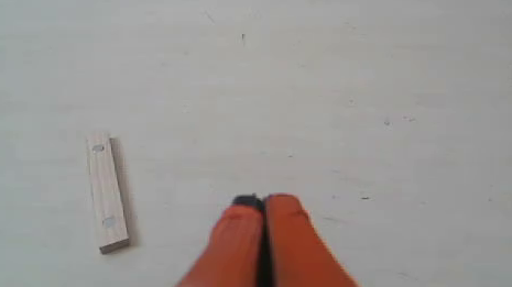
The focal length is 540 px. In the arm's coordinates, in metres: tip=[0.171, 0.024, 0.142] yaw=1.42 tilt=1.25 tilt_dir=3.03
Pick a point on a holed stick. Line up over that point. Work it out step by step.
Holed stick: pixel (106, 191)
Going straight down, the gripper lands: below the picture
Gap right in the picture ≈ -0.131 m
Gap up in the picture ≈ 0.179 m
Picture right, in the arm's axes = (cos(yaw), sin(yaw)) = (cos(1.42), sin(1.42)) = (0.150, 0.989)
Picture up, in the arm's axes = (-sin(yaw), cos(yaw)) = (-0.989, 0.150)
Move = gap right × picture right + gap up × picture up = -0.131 × (0.150, 0.989) + 0.179 × (-0.989, 0.150) = (-0.197, -0.103) m
Goal = tip + move = (0.171, 0.024) + (-0.197, -0.103) = (-0.026, -0.079) m
Distance to move = √((-0.197)² + (-0.103)²) = 0.222 m
Lined up already (within 0.02 m)? 0.222 ≥ 0.02, so no
